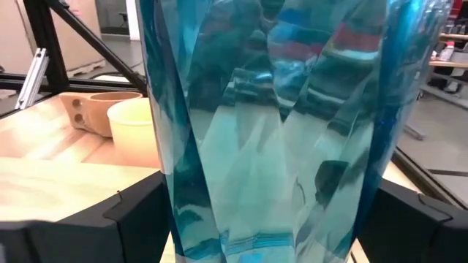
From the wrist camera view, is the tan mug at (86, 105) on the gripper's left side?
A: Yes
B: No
A
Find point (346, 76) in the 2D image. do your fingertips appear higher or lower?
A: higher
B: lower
B
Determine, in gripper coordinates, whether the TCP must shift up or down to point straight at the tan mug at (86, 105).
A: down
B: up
A
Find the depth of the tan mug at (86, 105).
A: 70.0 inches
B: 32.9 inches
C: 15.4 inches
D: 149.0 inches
C
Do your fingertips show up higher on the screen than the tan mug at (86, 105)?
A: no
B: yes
A
